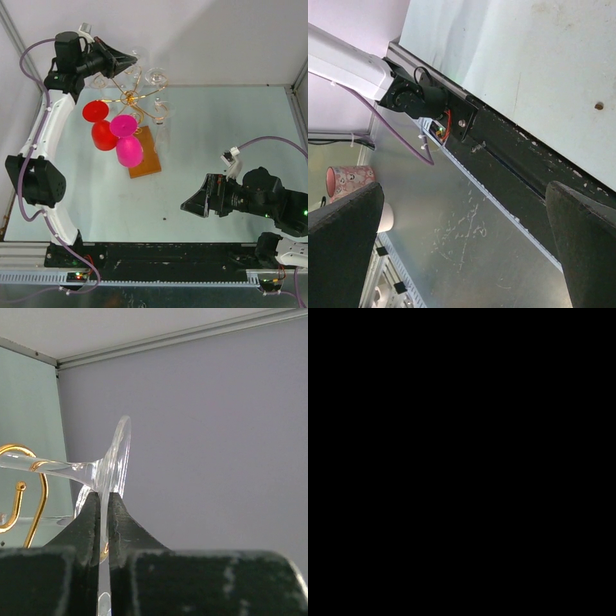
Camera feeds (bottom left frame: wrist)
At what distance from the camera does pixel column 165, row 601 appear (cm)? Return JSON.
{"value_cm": 3.1}
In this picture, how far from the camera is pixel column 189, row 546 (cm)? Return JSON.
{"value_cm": 88.4}
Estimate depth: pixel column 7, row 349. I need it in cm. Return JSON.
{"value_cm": 61.3}
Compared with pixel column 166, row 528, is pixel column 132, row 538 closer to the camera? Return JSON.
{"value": true}
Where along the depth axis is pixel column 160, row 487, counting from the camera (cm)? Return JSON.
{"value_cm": 87.7}
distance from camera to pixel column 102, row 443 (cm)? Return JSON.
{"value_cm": 89.7}
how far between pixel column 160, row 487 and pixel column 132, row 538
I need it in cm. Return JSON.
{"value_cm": 79.8}
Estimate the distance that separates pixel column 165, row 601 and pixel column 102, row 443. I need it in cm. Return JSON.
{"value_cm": 88.7}
